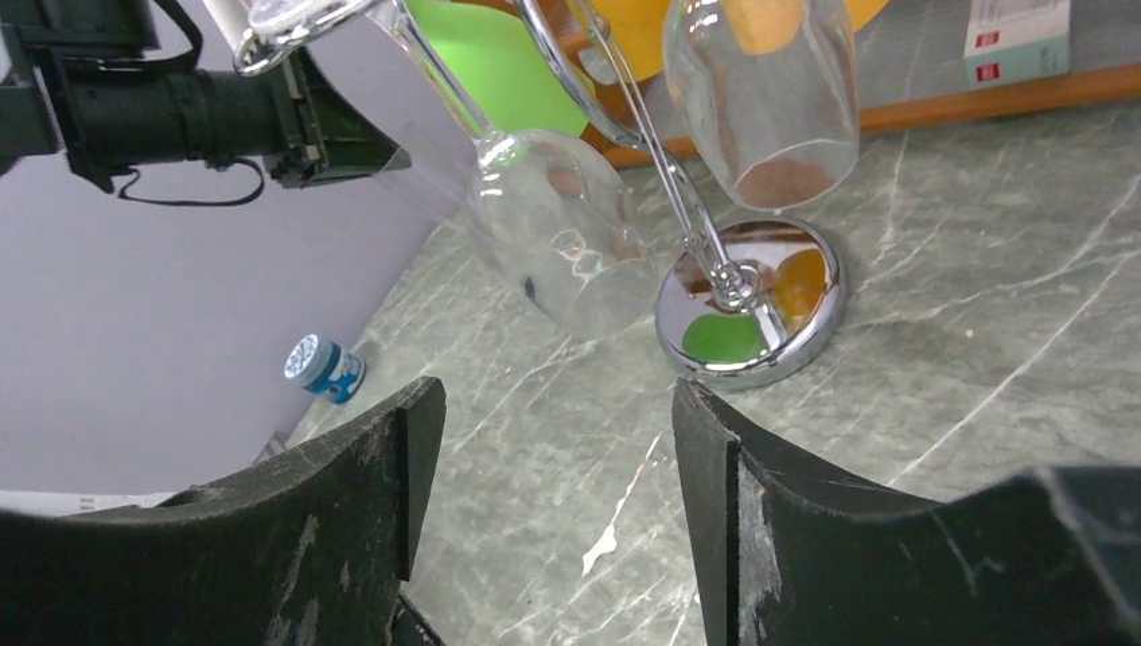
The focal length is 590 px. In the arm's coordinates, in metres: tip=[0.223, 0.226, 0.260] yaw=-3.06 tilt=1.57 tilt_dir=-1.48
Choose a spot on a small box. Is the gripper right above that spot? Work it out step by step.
Small box: at (1016, 53)
Going straight down, the gripper lands at: (828, 608)
Gap right in the image ≈ 0.213 m
Gap up in the image ≈ 0.294 m
Image right, in the arm's axes = (cos(yaw), sin(yaw)) = (cos(-3.06), sin(-3.06)) = (-0.997, -0.082)
Image up, in the arm's axes = (-sin(yaw), cos(yaw)) = (0.082, -0.997)
Move = gap right · image right + gap up · image up = 0.213 · (-0.997, -0.082) + 0.294 · (0.082, -0.997) = (-0.188, -0.311) m
New position = tip + move = (0.223, 0.226) + (-0.188, -0.311) = (0.035, -0.085) m
Length of the move = √((-0.188)² + (-0.311)²) = 0.363 m
Lined up (within 0.02 m)? 0.363 ≥ 0.02, so no
